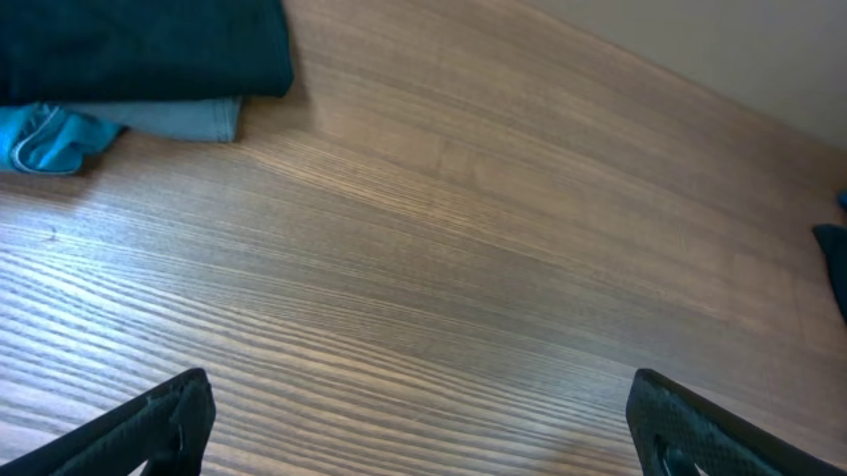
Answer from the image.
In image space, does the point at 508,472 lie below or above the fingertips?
Below.
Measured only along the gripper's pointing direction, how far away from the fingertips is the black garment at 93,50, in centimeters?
Around 21.4 centimeters.
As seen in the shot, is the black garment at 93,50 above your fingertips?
Yes.
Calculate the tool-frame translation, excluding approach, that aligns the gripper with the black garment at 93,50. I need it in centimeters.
Left by 20.3 centimeters, then up by 6.1 centimeters.
